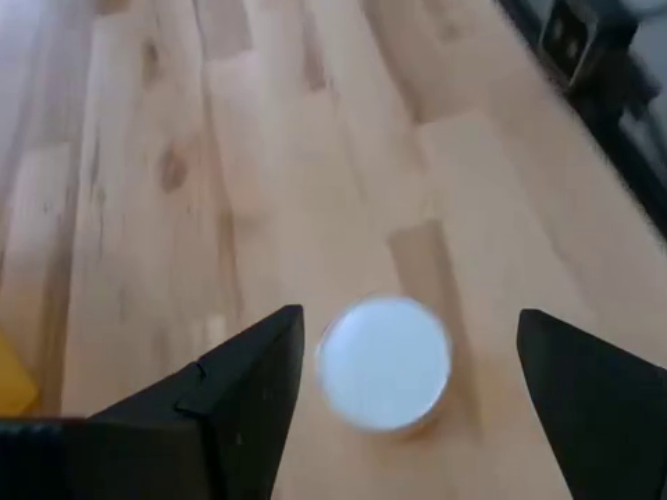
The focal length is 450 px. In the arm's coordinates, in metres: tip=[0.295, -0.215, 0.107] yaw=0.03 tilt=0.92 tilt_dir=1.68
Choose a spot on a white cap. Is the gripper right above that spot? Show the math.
White cap: at (384, 347)
Spot straight below the gripper: (422, 379)
Error right in the image ≈ -0.013 m
Error up in the image ≈ 0.011 m
Image right, in the arm's axes = (cos(yaw), sin(yaw)) = (cos(0.03), sin(0.03)) = (1.000, 0.030)
Image up, in the arm's axes = (-sin(yaw), cos(yaw)) = (-0.030, 1.000)
Move = error right × image right + error up × image up = -0.013 × (1.000, 0.030) + 0.011 × (-0.030, 1.000) = (-0.013, 0.011) m
Target = tip + move = (0.295, -0.215) + (-0.013, 0.011) = (0.282, -0.204) m
Distance to move = √((-0.013)² + 0.011²) = 0.017 m
Lined up (within 0.02 m)? 0.017 < 0.02, so yes
